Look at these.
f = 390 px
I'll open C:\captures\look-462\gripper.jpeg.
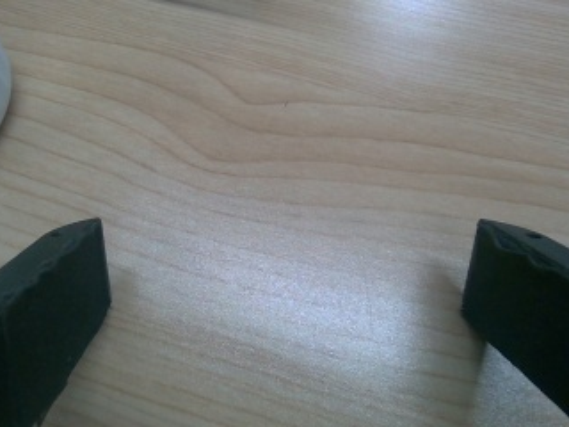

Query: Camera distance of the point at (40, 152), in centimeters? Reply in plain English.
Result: The range from the camera to the point at (40, 152) is 11.5 cm.
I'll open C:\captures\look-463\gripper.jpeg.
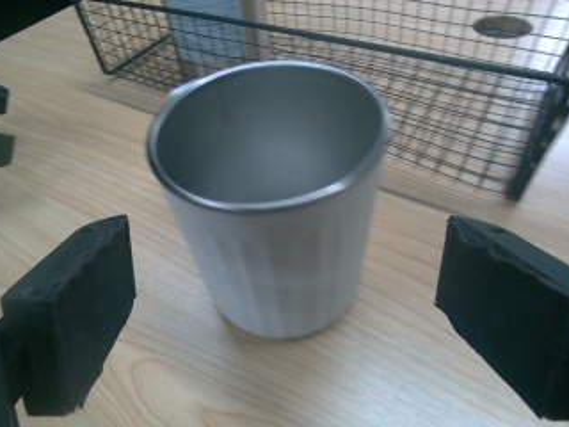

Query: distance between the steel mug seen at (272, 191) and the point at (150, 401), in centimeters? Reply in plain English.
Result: Between the steel mug seen at (272, 191) and the point at (150, 401), the distance is 11.6 cm.
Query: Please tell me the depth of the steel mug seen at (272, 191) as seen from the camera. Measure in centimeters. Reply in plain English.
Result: Relative to the camera, the steel mug seen at (272, 191) sits at a depth of 20.2 cm.
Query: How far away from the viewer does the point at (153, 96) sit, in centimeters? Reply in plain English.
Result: The point at (153, 96) appears at a camera distance of 34.8 cm.
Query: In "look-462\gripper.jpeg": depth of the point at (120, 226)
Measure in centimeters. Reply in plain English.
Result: The point at (120, 226) appears at a camera distance of 10.6 cm.
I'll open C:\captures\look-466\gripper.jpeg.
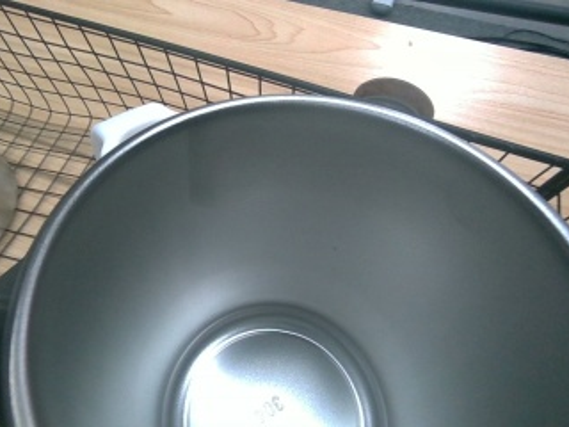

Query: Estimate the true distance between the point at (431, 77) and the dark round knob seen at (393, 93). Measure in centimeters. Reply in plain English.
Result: In the real scene, the point at (431, 77) and the dark round knob seen at (393, 93) are separated by 3.3 cm, point to point.
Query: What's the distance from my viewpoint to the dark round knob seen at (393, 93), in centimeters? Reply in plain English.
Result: The distance from the camera to the dark round knob seen at (393, 93) is 25.1 cm.
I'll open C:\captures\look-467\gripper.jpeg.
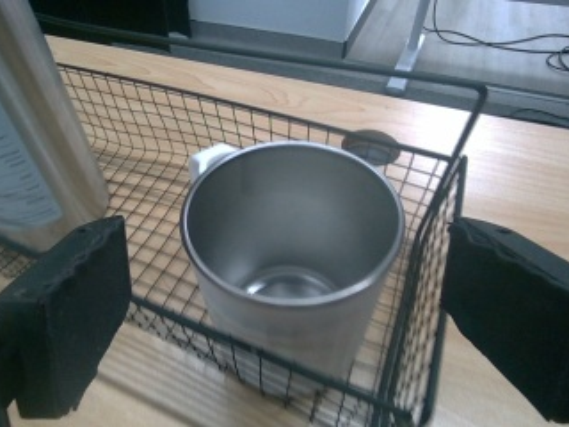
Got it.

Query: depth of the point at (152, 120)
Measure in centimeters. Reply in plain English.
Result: From the lens, the point at (152, 120) is about 36.4 cm away.
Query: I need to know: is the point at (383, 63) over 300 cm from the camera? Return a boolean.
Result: False
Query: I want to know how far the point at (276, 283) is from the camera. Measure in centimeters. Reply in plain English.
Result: In this image, the depth of the point at (276, 283) is roughly 24.5 cm.
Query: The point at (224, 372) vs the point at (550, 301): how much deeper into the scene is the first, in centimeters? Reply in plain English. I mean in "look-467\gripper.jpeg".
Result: Measured from the camera, the point at (224, 372) sits behind the point at (550, 301) by 14.0 cm.
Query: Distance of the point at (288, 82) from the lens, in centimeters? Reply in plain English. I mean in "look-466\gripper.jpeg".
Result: The camera sees the point at (288, 82) at a depth of 14.3 cm.
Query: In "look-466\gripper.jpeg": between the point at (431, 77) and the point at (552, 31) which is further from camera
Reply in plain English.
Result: Of the point at (431, 77) and the point at (552, 31), the more remote from the camera is the point at (552, 31).
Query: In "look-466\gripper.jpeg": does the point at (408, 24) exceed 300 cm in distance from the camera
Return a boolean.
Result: False
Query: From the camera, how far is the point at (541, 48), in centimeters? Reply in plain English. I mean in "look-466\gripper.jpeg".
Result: Along the camera's viewing axis, the point at (541, 48) is 133.1 cm out.
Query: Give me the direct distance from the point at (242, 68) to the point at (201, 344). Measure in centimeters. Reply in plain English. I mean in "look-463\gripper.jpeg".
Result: Measured point to point, the point at (242, 68) and the point at (201, 344) are 13.2 cm apart.
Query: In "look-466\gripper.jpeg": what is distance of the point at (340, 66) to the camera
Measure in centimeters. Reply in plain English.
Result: Measured from the camera, the point at (340, 66) is 26.4 cm away.
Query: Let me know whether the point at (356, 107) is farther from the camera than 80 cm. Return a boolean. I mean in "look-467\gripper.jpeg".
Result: False
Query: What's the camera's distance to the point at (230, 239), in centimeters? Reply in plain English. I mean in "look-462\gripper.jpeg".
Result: By my estimate, the point at (230, 239) is 10.6 cm from the camera.
